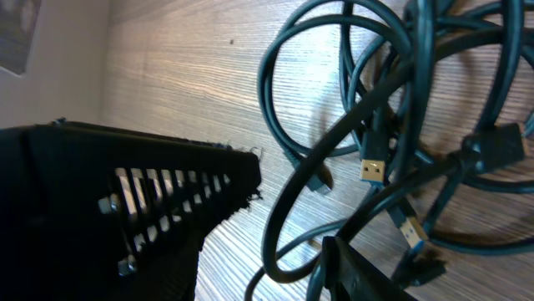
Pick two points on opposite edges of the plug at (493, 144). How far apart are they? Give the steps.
Actual size ≈ 1.7 cm
Opposite edges: (489, 131), (500, 167)
Size in pixels = √((500 − 489)² + (167 − 131)²) = 38 px
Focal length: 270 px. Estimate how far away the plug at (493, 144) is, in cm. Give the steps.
Depth = focal length × actual size ÷ size in pixels = 270 × 1.7 ÷ 38 = 12.1 cm
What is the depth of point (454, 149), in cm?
15.0
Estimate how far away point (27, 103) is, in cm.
57.0
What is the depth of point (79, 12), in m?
0.587
